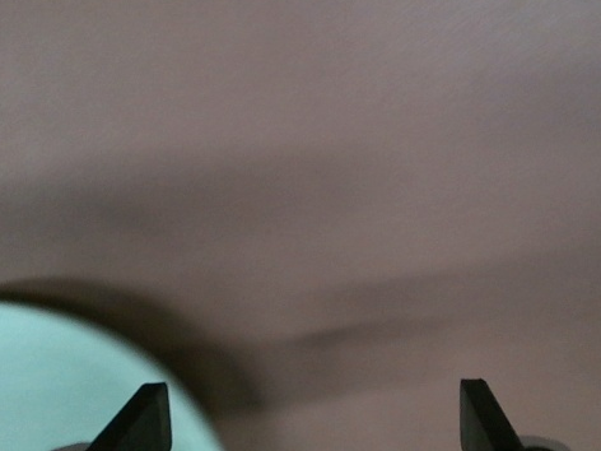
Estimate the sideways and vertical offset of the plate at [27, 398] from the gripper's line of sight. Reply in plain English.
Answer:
Adjust 130 millimeters left and 29 millimeters down.
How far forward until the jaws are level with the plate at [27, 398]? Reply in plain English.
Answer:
Roughly 48 millimeters ahead of the tips.
